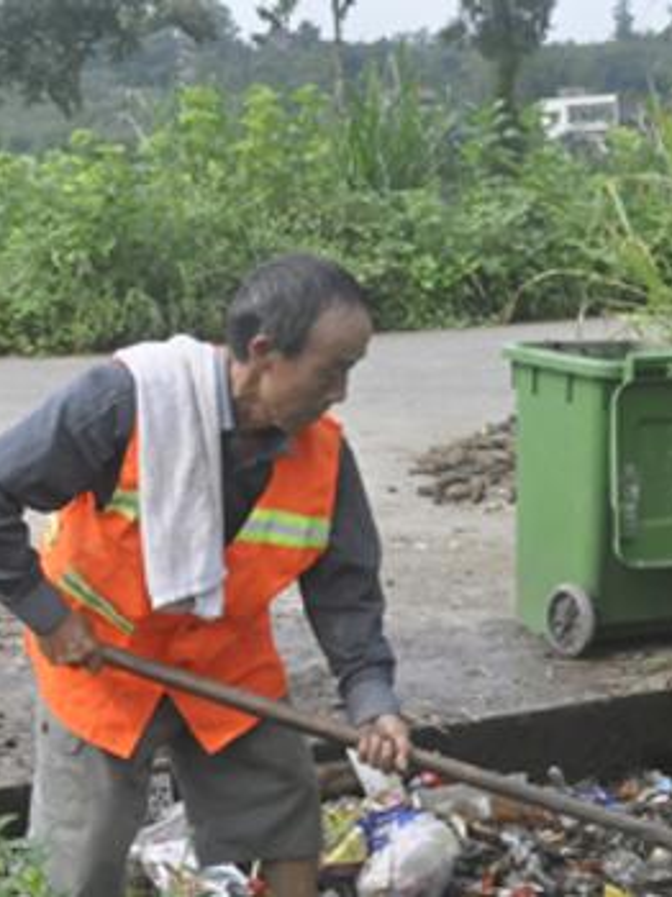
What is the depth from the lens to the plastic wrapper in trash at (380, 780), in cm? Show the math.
Opposite edges: (349, 747), (377, 807)
Real size across the line of sight ~ 14.3 cm
Apparent size = sqrt((377 - 349)**2 + (807 - 747)**2) = 66 px
Focal length ~ 2100 px
Depth = focal length * real size / apparent size = 2100 * 14.3 / 66 = 455.0 cm
